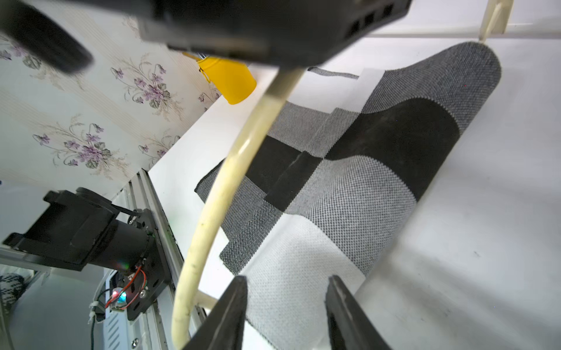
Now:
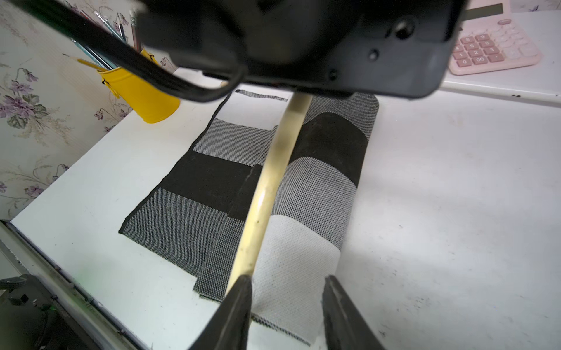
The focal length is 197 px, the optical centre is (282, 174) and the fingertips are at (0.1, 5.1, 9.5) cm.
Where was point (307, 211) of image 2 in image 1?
[332, 217]
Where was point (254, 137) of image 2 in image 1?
[312, 121]
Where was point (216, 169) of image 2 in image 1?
[271, 150]
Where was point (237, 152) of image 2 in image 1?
[292, 136]
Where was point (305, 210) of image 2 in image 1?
[329, 215]
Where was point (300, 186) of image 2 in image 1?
[333, 186]
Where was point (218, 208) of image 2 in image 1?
[262, 188]
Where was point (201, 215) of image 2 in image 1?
[248, 191]
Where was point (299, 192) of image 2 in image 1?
[329, 193]
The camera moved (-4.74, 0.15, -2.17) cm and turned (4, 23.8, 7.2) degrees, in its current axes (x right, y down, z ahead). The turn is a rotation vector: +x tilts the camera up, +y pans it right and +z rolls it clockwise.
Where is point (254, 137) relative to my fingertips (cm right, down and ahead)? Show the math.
Same point in image 1: (312, 121)
Lens distortion: small
Without the rotation = (312, 121) rotated by (-4, -23.8, -7.2) degrees = (223, 136)
Shift in x = 223 - 254 = -31 px
Pixels from centre = 223 - 282 = -59 px
Depth = (focal length * move right - pixels from centre * move ahead) / shift = (197 * (-4.74) - (-59) * (-2.17)) / (-31) = (-933.78 - 128.03) / (-31) = -1061.81 / (-31) = 34.3 cm
Right of the camera ~ -4.8 cm
Down from the camera ~ -5.9 cm
Offset = (right, down, depth) - fingertips = (-4.8, -5.9, 34.3) - (0.1, 5.1, 9.5) = (-4.9, -11.0, 24.8) cm
If I closed now, would that point be between the fingertips? no
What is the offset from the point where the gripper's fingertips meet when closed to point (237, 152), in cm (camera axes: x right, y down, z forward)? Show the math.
Same point in image 1: (292, 136)
Lens distortion: small
Without the rotation = (292, 136) rotated by (-4, -23.8, -7.2) degrees = (203, 152)
Shift in x = 203 - 237 = -34 px
Pixels from centre = 203 - 282 = -79 px
Depth = (focal length * move right - pixels from centre * move ahead) / shift = (197 * (-4.74) - (-79) * (-2.17)) / (-34) = (-933.78 - 171.43) / (-34) = -1105.21 / (-34) = 32.5 cm
Right of the camera ~ -7.4 cm
Down from the camera ~ -3.3 cm
Offset = (right, down, depth) - fingertips = (-7.4, -3.3, 32.5) - (0.1, 5.1, 9.5) = (-7.5, -8.4, 23.0) cm
If I closed now, would that point be between the fingertips? no
